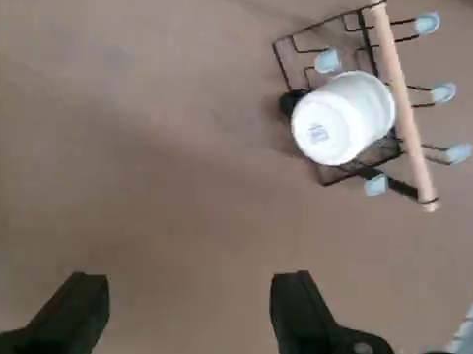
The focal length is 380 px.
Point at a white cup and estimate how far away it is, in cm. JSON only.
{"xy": [341, 118], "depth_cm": 40.2}
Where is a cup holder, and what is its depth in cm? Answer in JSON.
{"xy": [397, 107], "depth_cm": 39.2}
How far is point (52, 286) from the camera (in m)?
0.577
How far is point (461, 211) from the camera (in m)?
0.616
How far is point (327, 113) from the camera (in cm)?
40.9
